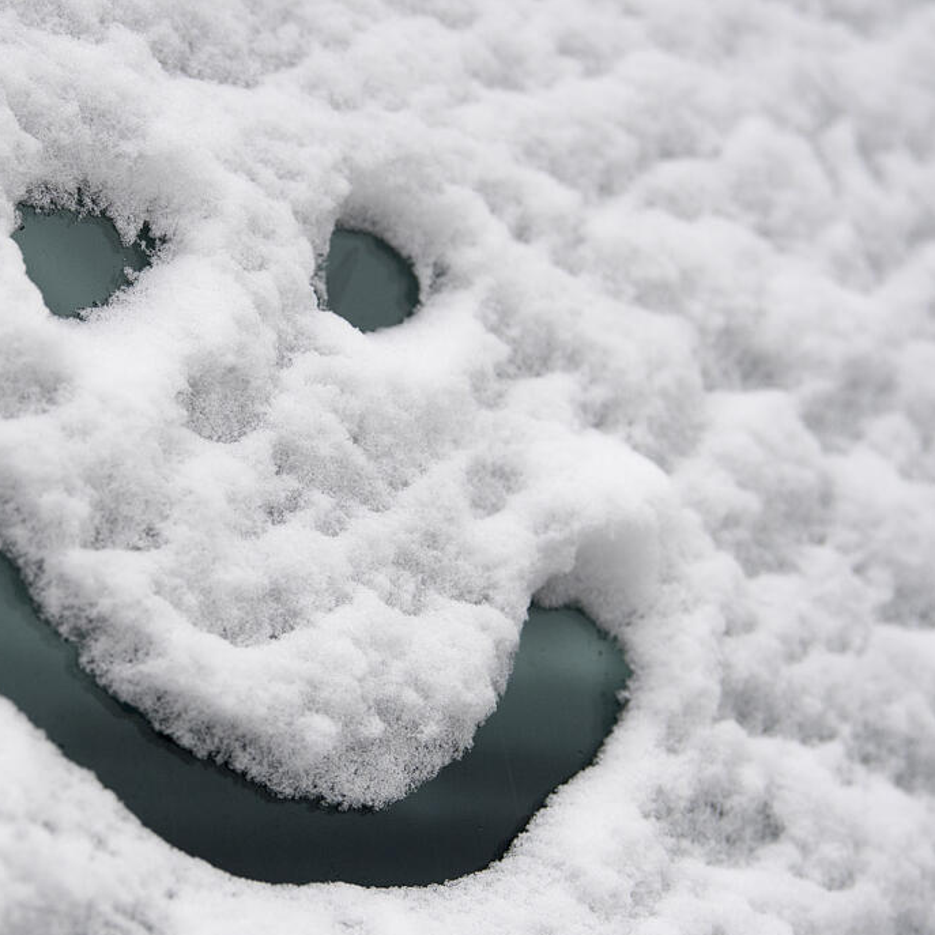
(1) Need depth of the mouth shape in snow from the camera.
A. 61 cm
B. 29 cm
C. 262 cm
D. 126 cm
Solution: B.
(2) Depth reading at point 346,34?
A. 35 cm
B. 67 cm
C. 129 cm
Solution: A.
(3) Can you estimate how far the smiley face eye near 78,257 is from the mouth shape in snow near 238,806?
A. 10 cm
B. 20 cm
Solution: A.
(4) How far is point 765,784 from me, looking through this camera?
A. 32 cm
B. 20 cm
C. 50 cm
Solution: A.
